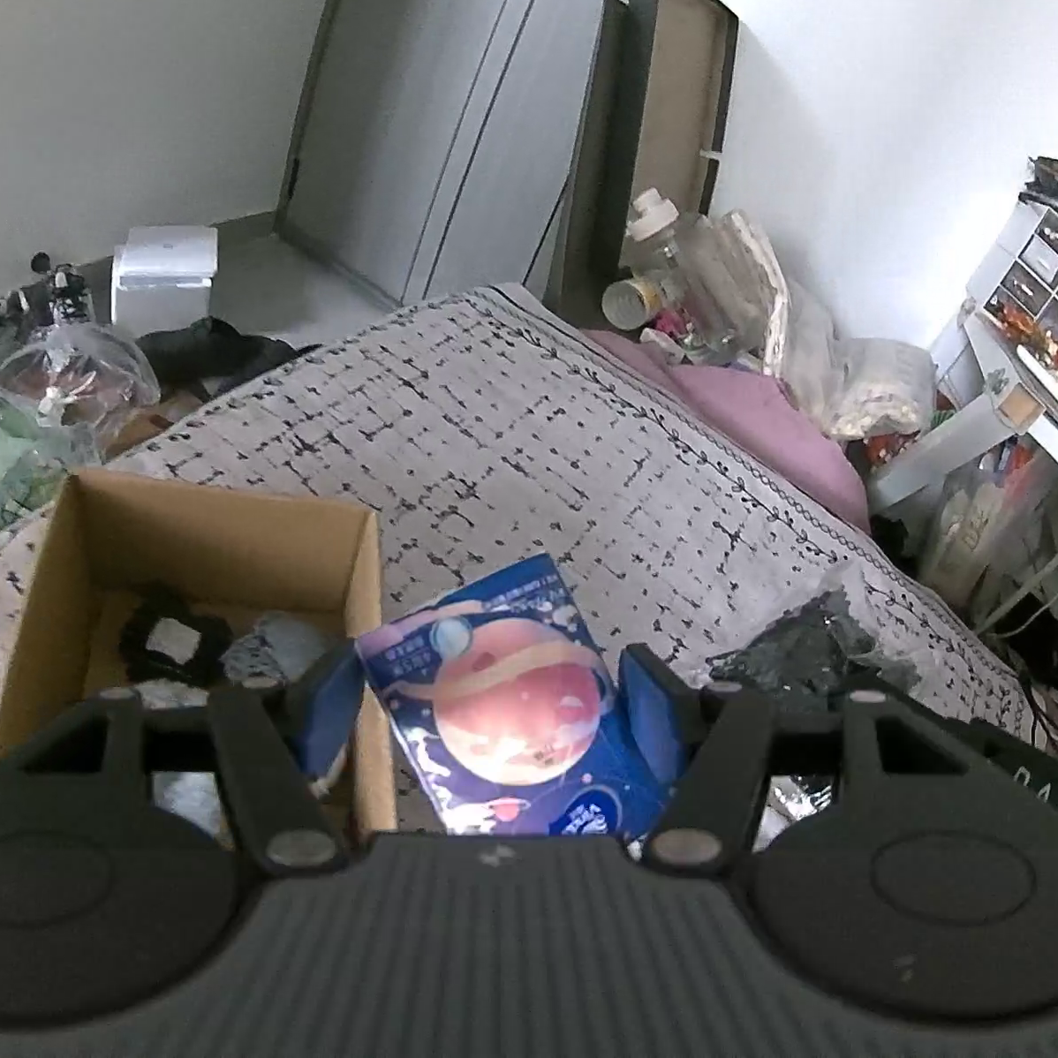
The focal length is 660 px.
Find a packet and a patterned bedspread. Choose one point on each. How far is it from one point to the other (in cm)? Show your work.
Packet: at (494, 689), depth: about 13.5 cm
Patterned bedspread: at (494, 438), depth: about 51.1 cm
Offset across the image: about 8.7 cm
Depth offset = 51.1 - 13.5 = 37.6 cm
Straight-line distance = sqrt(offset across the image^2 + depth offset^2) = sqrt(8.7^2 + 37.6^2) = 38.6 cm
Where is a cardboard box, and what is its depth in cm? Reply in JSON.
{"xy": [239, 553], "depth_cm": 31.1}
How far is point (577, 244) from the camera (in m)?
0.727
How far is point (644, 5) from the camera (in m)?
0.571
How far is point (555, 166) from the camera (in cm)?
109.7
